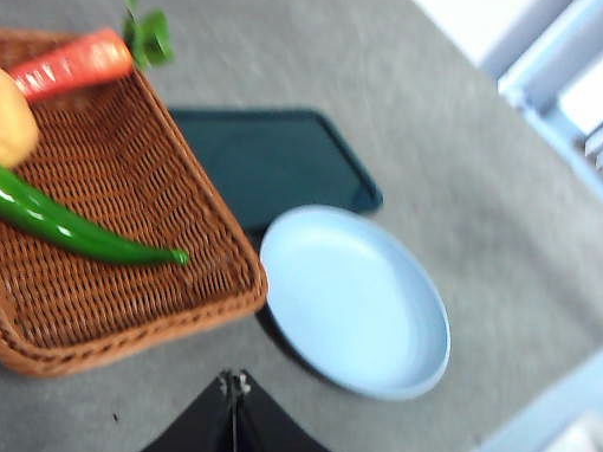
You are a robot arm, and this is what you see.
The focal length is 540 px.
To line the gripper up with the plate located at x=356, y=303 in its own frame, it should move 11 cm right and 12 cm down.
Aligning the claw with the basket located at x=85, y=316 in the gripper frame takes 10 cm left and 8 cm down.
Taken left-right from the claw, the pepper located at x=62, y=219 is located 12 cm left.
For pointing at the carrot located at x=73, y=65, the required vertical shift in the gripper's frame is up.
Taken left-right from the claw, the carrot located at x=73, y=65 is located 13 cm left.
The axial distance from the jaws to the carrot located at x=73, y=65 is 34 cm.
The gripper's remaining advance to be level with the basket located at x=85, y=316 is 22 cm.
